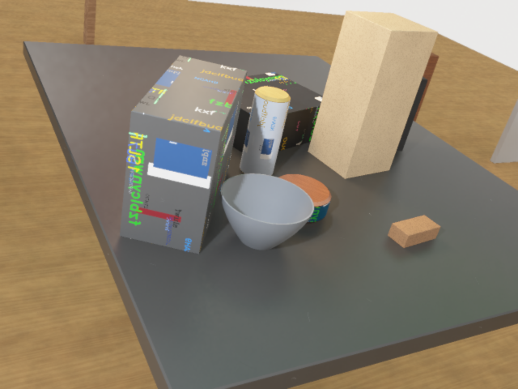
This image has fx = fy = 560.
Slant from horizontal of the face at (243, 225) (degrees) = 66
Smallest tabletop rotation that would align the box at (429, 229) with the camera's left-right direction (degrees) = 34
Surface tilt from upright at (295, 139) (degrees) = 0
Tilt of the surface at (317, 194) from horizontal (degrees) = 0
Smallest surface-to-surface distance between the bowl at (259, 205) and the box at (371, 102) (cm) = 19.9
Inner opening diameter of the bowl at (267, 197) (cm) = 11.4
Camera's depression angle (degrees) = 29
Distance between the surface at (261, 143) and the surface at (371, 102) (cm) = 18.5
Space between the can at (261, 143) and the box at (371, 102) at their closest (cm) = 11.4
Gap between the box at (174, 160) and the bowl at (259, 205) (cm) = 0.7
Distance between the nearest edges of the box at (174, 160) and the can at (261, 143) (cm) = 2.0
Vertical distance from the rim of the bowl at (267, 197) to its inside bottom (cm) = 5.7
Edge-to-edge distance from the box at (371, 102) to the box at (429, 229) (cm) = 15.0
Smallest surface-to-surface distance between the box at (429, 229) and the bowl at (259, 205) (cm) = 14.4
